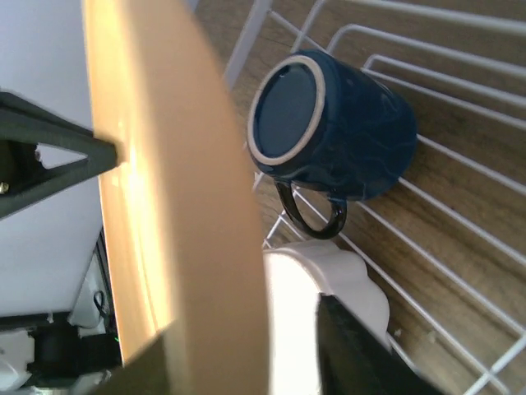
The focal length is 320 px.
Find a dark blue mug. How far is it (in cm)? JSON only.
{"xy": [331, 132], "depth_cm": 17.6}
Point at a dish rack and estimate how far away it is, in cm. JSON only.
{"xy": [499, 102], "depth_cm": 20.2}
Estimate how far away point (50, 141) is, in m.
0.183
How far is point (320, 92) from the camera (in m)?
0.177
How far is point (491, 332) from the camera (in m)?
0.187
